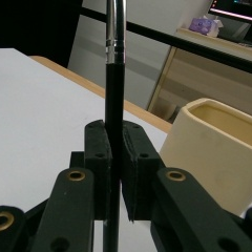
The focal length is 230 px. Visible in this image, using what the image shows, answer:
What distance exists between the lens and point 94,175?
0.229 ft

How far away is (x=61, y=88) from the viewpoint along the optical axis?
1.442 feet

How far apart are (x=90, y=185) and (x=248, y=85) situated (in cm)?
135.8

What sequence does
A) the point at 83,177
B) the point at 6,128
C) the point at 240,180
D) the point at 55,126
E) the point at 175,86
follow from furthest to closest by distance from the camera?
1. the point at 175,86
2. the point at 55,126
3. the point at 6,128
4. the point at 240,180
5. the point at 83,177

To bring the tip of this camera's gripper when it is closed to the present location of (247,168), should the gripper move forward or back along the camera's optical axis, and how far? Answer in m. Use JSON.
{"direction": "forward", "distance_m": 0.064}

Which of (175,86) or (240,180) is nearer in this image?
(240,180)

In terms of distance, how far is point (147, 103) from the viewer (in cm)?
155.8

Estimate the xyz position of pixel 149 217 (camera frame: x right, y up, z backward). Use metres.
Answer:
(0.008, -0.032, -0.081)

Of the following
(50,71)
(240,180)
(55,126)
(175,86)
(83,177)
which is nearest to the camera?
(83,177)

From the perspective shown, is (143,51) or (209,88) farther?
(143,51)

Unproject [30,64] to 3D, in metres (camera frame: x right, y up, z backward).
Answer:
(-0.222, 0.144, -0.507)

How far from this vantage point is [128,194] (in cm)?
8.3

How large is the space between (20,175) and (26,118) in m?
0.118

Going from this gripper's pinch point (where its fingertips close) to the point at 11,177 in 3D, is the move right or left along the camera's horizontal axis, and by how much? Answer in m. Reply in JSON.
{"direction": "left", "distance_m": 0.106}

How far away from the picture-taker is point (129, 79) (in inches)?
62.01

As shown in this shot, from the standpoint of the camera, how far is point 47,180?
8.94 inches

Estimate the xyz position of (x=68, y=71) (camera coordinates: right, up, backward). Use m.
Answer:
(-0.156, 0.147, -0.604)

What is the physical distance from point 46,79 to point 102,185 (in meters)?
0.432

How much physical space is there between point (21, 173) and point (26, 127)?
3.53 inches

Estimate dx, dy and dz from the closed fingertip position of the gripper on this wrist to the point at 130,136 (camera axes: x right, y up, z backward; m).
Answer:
(0.010, 0.002, 0.019)

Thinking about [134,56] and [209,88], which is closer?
[209,88]

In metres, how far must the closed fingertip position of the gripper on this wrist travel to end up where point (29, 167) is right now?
0.158

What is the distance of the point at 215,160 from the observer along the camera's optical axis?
7.33 inches

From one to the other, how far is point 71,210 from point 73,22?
5.227 feet

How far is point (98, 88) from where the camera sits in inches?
21.93

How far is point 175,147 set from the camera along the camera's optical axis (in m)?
0.204

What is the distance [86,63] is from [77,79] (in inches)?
48.01
